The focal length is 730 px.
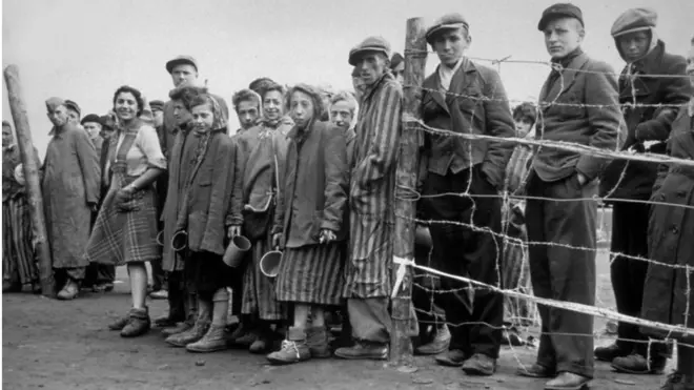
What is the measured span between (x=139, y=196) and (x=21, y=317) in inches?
71.7

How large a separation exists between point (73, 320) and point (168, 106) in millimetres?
2081

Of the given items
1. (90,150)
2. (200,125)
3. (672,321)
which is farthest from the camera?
(90,150)

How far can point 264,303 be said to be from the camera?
5082 millimetres

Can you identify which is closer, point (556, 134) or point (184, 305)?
point (556, 134)

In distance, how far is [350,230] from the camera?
478cm

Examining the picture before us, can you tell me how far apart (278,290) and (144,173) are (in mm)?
1700

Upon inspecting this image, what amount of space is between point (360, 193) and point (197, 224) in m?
1.25

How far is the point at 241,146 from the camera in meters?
5.36

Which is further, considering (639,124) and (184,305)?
(184,305)

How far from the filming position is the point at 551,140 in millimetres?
4172

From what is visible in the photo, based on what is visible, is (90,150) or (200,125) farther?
(90,150)

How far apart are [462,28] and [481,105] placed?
1.63 ft

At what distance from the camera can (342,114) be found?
18.0ft

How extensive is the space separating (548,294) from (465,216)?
0.67 metres

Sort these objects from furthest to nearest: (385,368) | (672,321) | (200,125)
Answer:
(200,125) > (385,368) > (672,321)

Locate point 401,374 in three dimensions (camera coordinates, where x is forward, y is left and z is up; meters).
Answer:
(4.38, -0.33, -1.08)

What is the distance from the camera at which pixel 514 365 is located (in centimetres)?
467

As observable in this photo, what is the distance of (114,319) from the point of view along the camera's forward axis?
647 cm

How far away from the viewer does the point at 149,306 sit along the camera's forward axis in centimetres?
720

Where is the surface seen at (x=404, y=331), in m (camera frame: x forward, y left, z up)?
(4.61, -0.36, -0.87)

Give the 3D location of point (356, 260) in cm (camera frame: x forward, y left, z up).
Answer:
(469, -6, -42)

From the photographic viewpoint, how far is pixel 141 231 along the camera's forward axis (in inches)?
225
